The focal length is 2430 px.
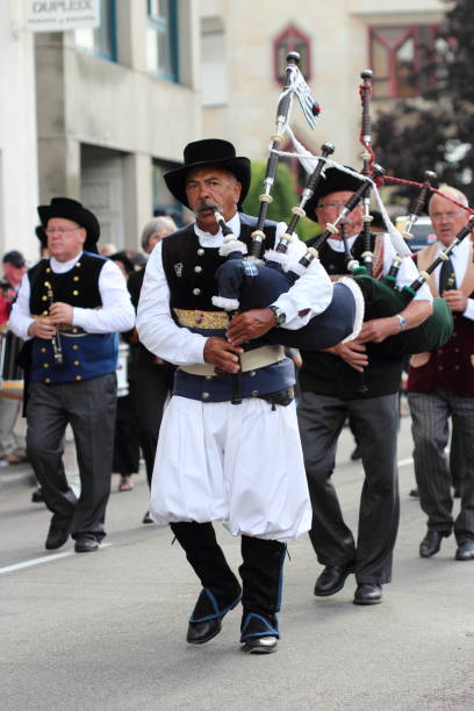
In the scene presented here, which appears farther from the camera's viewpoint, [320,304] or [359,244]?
[359,244]

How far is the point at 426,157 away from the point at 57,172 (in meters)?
29.6

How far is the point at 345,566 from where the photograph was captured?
1213 centimetres

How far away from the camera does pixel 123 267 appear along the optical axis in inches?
793

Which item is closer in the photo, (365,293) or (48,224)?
(365,293)

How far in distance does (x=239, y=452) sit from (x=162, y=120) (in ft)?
91.7

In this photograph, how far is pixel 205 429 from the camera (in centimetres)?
1022

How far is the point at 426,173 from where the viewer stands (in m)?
11.9

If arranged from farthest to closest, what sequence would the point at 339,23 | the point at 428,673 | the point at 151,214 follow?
the point at 339,23, the point at 151,214, the point at 428,673

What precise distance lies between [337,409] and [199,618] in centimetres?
204

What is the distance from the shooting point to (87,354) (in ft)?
48.7

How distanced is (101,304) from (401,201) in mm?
48748

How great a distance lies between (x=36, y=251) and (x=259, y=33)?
129 ft

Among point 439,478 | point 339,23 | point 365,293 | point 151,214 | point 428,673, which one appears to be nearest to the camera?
point 428,673

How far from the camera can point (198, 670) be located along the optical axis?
9.71m

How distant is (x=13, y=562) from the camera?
47.2 ft

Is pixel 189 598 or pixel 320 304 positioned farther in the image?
pixel 189 598

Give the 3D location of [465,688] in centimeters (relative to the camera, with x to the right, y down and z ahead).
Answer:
(86, 126, 921)

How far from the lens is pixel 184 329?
33.6 ft

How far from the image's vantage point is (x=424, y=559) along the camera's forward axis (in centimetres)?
1398

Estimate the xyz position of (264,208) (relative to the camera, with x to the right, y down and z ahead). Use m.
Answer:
(0.11, -0.60, 9.88)

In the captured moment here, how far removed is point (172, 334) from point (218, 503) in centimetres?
73

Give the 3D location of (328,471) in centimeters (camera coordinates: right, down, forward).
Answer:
(45, 57, 1204)
